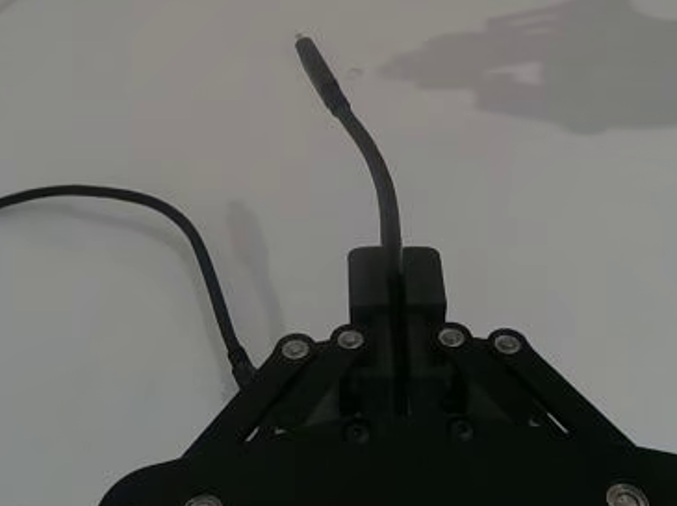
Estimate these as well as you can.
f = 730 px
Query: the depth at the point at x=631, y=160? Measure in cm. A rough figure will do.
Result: 30 centimetres.
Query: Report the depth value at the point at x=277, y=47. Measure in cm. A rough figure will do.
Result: Its depth is about 40 centimetres.
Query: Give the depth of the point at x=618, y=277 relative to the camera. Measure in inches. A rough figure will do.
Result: Approximately 11 inches.
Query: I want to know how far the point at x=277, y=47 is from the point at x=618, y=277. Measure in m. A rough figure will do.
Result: approx 0.23 metres
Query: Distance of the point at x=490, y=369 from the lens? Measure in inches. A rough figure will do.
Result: 6 inches from the camera.
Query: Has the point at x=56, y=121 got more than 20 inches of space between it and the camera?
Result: No.
